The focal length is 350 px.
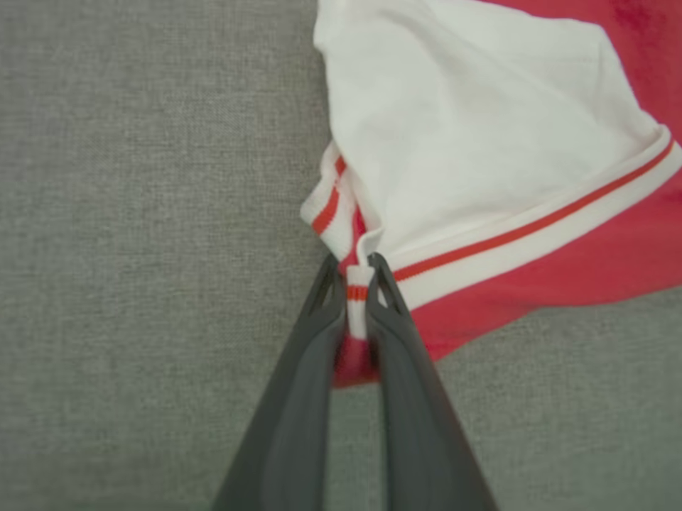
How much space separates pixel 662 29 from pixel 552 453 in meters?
0.19

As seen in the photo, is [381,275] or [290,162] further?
[290,162]

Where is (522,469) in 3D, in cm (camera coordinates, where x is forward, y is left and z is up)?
(12.2, -6.4, -7.6)

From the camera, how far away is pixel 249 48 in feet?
0.42

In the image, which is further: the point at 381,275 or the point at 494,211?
the point at 494,211

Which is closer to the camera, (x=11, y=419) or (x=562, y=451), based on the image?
(x=11, y=419)

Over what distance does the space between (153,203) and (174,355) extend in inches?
1.98

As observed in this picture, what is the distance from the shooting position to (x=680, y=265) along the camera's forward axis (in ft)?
0.44

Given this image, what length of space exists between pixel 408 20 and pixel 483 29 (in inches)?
1.32

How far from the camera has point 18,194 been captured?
110mm

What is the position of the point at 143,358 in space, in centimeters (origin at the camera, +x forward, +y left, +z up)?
(10.8, 6.1, -3.2)

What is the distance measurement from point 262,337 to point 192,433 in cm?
3.5

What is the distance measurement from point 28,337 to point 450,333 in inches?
5.28

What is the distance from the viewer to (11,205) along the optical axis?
10.9 centimetres

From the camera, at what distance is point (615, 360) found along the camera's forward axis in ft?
0.43

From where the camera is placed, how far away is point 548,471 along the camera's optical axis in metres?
0.12

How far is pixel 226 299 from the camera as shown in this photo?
0.11 metres

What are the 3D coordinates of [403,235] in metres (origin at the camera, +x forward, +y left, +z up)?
(0.116, -0.021, 0.007)

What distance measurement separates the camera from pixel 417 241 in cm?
11.9

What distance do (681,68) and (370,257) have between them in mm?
178

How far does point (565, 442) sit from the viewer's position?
0.410 feet
